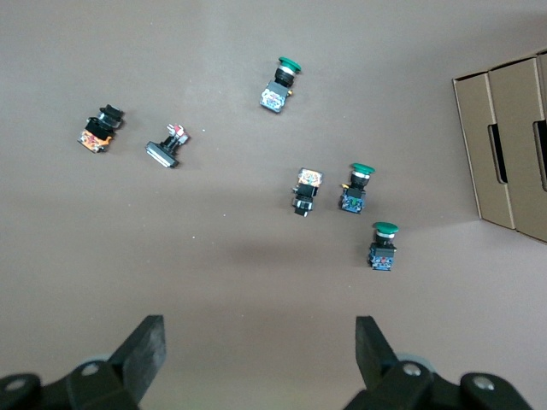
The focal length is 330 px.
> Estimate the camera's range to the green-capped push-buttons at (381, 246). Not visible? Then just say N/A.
Approximately 0.557 m.
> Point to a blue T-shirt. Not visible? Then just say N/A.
N/A
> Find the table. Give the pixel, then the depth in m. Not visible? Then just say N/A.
(259, 329), 0.612 m
